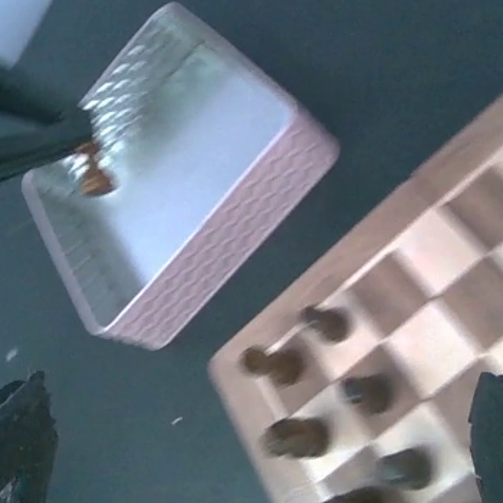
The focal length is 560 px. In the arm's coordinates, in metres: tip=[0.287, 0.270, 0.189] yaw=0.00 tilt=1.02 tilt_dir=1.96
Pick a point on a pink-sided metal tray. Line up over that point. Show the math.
Pink-sided metal tray: pixel (214, 151)
Going straight down, the gripper lands at: (493, 453)
Gap right in the picture: about -0.146 m
Gap up in the picture: about 0.195 m
Picture right, in the arm's axes = (cos(yaw), sin(yaw)) = (cos(0.00), sin(0.00)) = (1.000, 0.000)
Picture up, in the arm's axes = (-sin(yaw), cos(yaw)) = (0.000, 1.000)
Move = gap right * picture right + gap up * picture up = -0.146 * (1.000, 0.000) + 0.195 * (0.000, 1.000) = (-0.146, 0.195) m
New position = tip + move = (0.287, 0.270) + (-0.146, 0.195) = (0.141, 0.465) m
Distance to move = sqrt((-0.146)^2 + 0.195^2) = 0.244 m
Already lined up (within 0.02 m)? 0.244 >= 0.02, so no
